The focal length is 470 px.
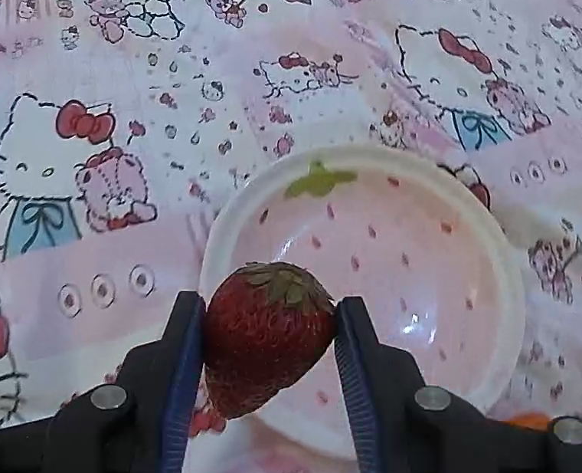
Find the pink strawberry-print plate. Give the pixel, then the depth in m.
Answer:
[479, 234], 0.303 m

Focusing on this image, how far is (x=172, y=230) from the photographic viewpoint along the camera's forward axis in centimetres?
27.0

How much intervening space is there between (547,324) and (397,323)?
10.5cm

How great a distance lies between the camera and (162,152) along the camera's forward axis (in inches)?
11.76

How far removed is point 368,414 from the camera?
82 mm

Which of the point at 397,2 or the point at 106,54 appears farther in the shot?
the point at 397,2

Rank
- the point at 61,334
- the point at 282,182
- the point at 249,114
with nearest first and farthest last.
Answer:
the point at 61,334 < the point at 282,182 < the point at 249,114

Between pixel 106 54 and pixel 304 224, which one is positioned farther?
pixel 106 54

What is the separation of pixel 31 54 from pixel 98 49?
5.6 cm

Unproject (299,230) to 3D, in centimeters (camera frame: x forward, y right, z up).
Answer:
(30.3, 0.6, 0.4)

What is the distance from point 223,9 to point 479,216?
276 mm

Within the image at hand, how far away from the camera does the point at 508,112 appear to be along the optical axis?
35.2 cm

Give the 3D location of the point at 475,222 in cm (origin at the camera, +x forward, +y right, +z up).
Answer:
(30.5, 12.6, 0.8)

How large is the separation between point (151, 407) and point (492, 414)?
0.809ft

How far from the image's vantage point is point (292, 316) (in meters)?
0.109

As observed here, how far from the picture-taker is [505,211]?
12.26 inches

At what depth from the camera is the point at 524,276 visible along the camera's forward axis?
1.003 feet

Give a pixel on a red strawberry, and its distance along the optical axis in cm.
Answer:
[265, 349], 10.9 cm

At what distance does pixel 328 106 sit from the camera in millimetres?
335
